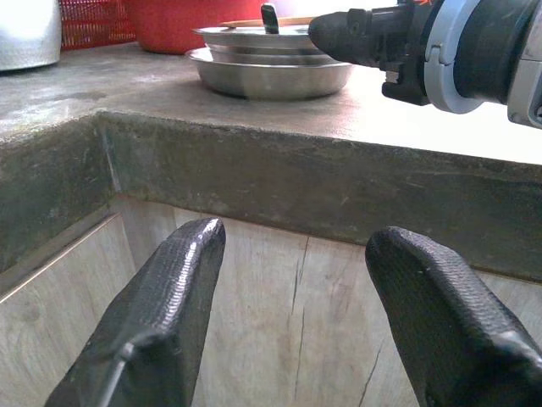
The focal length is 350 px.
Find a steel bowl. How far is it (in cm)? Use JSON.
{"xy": [269, 82], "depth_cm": 27.9}
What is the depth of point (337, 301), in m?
0.32
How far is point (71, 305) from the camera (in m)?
0.28
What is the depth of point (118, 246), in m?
0.32
